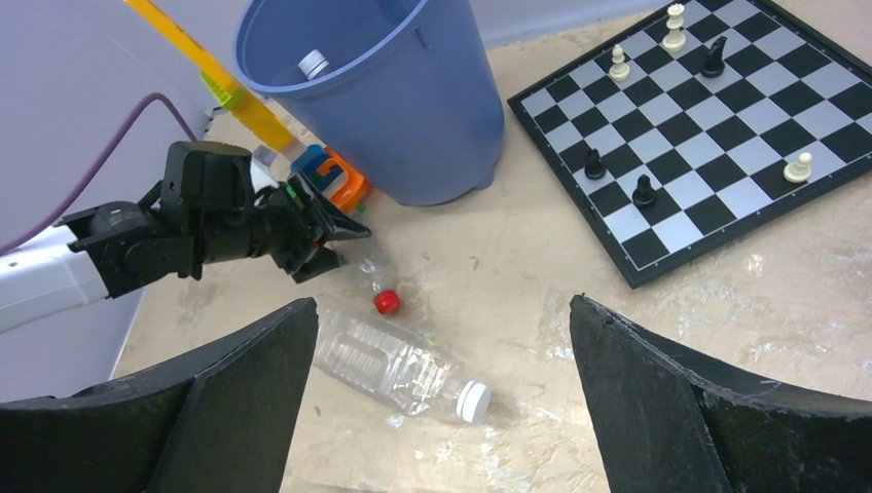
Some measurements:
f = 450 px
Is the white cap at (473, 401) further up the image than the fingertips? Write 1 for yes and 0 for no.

0.

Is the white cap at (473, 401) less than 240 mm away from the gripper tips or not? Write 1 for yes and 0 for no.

0

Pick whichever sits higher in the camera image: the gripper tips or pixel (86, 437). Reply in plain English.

In the camera image, the gripper tips appear higher than pixel (86, 437).

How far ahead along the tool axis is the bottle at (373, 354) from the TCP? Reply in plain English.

The axial distance from the jaws to the bottle at (373, 354) is 163 mm.

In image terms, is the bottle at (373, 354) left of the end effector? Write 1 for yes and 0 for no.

1

